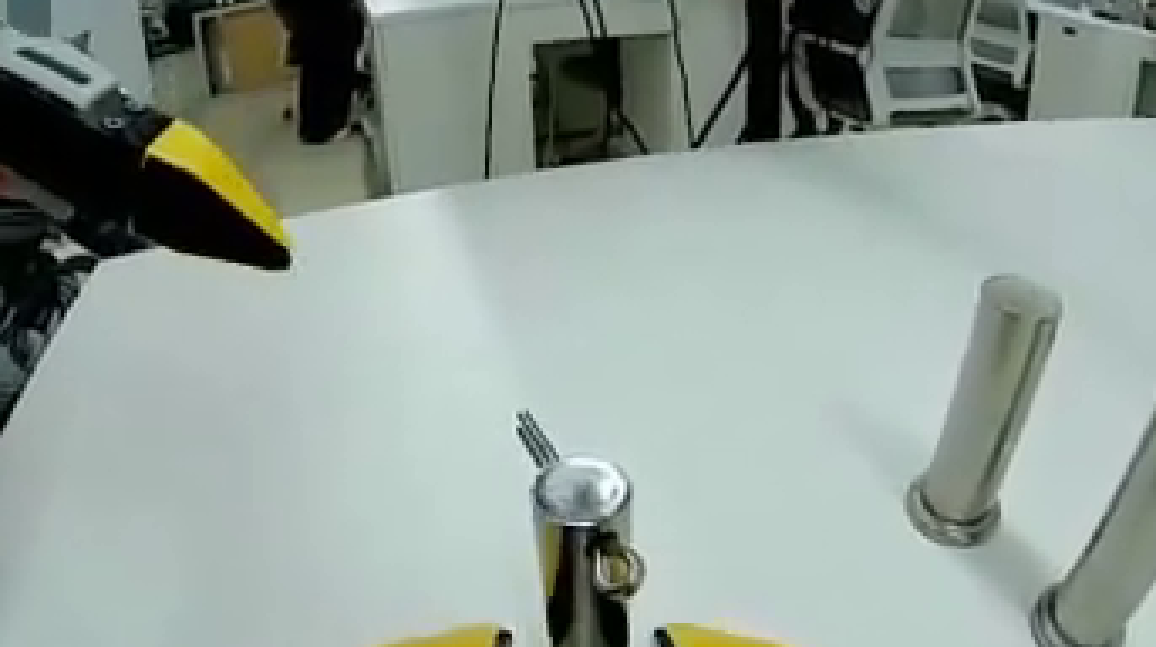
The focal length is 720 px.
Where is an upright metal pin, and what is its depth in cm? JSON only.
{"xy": [588, 574], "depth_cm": 9.1}
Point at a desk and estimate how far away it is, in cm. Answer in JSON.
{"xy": [770, 288], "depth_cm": 27.1}
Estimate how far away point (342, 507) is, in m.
0.180
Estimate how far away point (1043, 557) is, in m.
0.140
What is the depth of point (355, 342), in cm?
25.5
